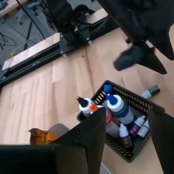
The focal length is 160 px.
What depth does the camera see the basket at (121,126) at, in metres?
Approximately 0.298 m.
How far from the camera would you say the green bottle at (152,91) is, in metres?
About 0.331 m.
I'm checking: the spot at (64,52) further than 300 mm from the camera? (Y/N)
Y
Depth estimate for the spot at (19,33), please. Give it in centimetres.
It's about 329.4 cm away.
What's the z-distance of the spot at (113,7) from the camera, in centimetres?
Depth: 25.9 cm.
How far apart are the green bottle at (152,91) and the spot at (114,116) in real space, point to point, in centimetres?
Straight line: 11.3 cm.
